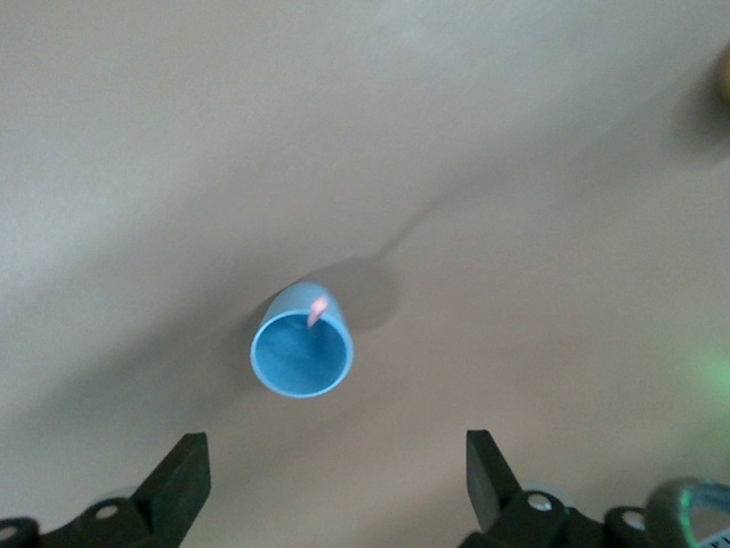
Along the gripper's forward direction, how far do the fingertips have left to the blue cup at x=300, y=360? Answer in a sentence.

In the pointing direction, the distance still to close between the jaws and the blue cup at x=300, y=360 is 24.1 cm.

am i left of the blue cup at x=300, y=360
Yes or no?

No.

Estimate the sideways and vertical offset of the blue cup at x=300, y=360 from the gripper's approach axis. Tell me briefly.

You'd move 4.9 cm to the left and 4.6 cm down.

